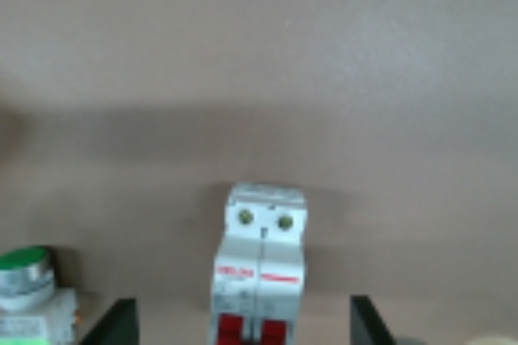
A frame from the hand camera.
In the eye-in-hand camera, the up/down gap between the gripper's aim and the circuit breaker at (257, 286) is 0.6 inches up.
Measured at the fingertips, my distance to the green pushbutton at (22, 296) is 5.0 inches.
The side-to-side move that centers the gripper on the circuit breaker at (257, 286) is 0.3 inches to the right.
